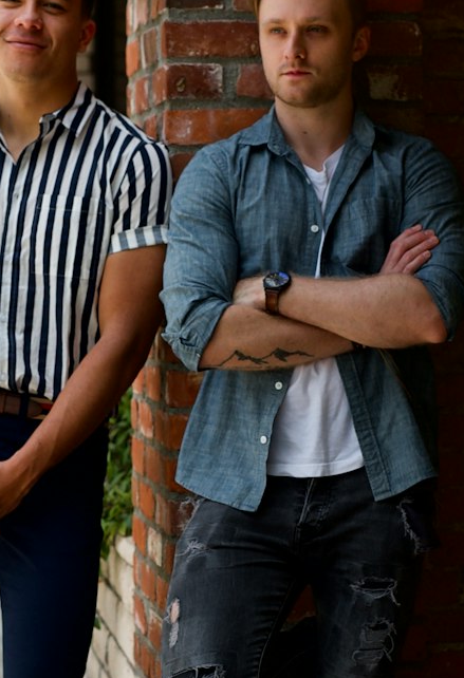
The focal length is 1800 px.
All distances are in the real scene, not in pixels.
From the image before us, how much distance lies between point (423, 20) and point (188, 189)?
769 mm

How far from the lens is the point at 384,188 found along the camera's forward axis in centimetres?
326

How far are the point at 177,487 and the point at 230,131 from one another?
71 cm

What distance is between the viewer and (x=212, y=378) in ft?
10.8

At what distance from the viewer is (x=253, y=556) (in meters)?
3.20

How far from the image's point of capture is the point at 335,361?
3193 mm

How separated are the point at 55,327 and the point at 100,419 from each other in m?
0.20

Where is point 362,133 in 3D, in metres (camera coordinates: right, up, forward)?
(0.24, 0.38, 3.30)

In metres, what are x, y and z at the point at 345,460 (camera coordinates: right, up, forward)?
(0.20, -0.22, 3.19)

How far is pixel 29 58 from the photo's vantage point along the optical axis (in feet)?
11.3

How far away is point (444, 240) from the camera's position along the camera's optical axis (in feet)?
10.4

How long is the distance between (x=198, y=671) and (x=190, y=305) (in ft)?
2.13

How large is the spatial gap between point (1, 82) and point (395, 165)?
0.83 meters

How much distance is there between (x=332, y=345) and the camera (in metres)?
3.12

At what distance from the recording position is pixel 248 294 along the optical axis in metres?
3.12

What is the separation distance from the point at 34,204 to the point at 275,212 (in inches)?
19.4

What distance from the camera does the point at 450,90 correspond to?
379 centimetres

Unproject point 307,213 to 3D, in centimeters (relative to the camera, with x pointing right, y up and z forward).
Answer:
(13, 23, 325)
